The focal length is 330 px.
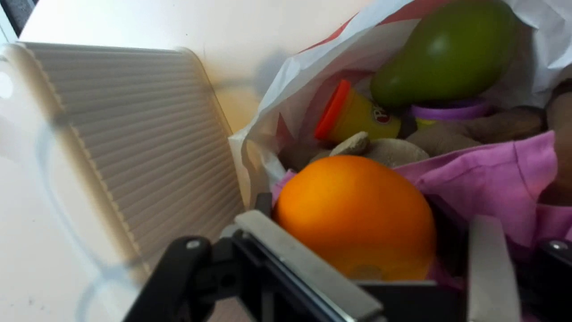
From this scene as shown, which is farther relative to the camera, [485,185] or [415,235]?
[485,185]

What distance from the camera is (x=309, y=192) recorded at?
13.6 centimetres

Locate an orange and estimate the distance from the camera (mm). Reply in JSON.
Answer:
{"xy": [353, 210], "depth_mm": 127}

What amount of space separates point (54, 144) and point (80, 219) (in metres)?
0.041

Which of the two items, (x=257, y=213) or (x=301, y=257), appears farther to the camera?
(x=257, y=213)

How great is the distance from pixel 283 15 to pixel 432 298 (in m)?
0.251

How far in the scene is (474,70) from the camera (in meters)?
0.191

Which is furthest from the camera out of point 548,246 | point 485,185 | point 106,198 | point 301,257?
point 106,198

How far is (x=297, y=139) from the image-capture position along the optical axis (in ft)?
0.952

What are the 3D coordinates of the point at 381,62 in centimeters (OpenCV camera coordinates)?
(7.2, -7.7, 25.0)

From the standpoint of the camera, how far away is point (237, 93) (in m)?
0.305

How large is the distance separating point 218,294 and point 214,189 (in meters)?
0.152

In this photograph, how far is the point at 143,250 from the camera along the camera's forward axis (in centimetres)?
17.9

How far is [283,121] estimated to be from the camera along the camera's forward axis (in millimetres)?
278

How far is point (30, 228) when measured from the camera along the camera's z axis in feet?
0.633

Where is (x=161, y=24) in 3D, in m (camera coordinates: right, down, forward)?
(-0.117, -0.128, 0.305)

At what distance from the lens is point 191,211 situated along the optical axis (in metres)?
0.223

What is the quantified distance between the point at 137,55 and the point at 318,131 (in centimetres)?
14.2
